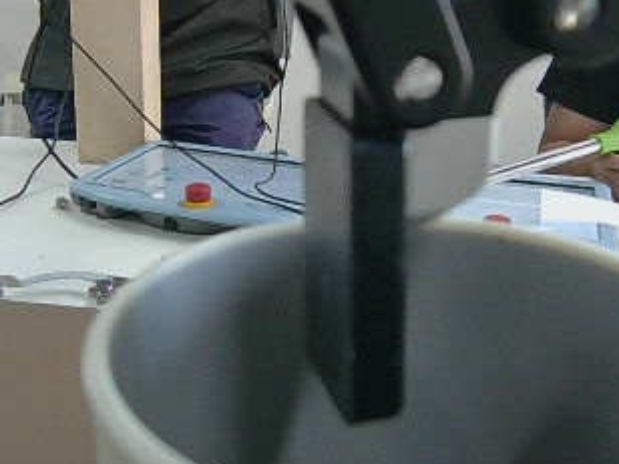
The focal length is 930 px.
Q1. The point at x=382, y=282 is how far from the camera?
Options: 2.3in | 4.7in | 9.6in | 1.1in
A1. 4.7in

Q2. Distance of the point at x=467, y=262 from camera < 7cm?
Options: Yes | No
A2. No

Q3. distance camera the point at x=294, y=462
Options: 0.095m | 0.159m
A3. 0.159m

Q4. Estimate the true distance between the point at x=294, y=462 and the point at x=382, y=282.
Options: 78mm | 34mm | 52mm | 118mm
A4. 52mm

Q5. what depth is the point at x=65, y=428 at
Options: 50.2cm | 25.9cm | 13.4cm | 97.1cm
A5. 50.2cm

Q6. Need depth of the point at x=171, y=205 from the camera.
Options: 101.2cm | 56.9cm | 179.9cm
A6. 101.2cm

